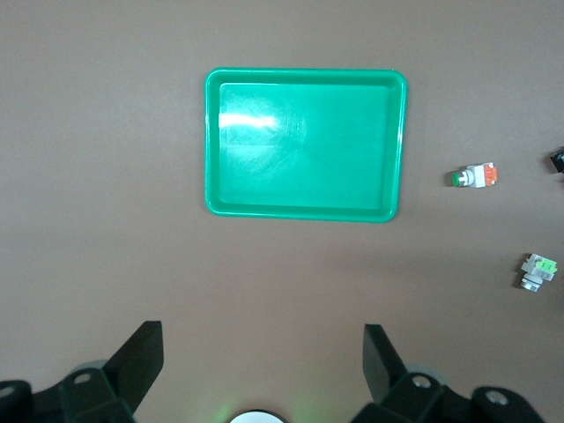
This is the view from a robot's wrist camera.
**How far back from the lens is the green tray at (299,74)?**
22.1in

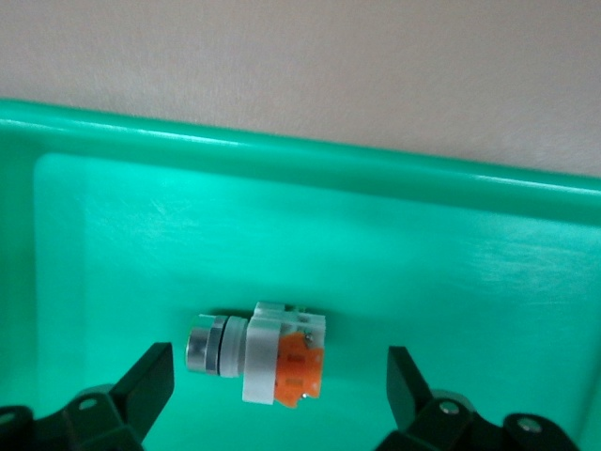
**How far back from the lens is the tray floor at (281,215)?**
6.9in

